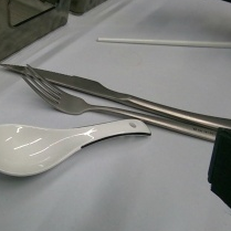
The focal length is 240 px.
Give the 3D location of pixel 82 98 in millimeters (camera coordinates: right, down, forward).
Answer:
(-31, -15, 218)

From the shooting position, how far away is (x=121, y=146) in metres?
0.191

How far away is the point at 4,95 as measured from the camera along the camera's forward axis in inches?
7.67

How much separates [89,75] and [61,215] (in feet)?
0.482

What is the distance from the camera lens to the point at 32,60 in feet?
0.788

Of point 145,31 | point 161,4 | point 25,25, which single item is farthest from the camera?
point 161,4

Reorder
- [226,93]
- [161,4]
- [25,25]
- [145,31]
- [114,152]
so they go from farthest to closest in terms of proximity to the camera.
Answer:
[161,4] → [145,31] → [226,93] → [25,25] → [114,152]

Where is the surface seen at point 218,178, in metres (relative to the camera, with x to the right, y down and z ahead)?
(0.035, 0.022, 0.091)

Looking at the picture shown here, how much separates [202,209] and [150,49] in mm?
209

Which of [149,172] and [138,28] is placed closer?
[149,172]

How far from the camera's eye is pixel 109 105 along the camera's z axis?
0.222 meters

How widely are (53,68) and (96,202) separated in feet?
0.480

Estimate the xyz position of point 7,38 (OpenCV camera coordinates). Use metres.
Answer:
(-0.103, -0.075, 0.215)

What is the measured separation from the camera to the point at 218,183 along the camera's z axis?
91 mm

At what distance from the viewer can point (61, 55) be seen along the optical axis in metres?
0.259

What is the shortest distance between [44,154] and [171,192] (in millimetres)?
93

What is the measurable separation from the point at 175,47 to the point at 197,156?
0.183m

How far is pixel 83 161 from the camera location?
17.1cm

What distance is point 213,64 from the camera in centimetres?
33.1

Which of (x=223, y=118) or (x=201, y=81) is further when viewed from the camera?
(x=201, y=81)

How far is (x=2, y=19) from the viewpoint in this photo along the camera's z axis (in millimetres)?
198

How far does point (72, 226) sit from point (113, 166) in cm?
5.3

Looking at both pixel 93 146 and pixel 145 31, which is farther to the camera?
pixel 145 31
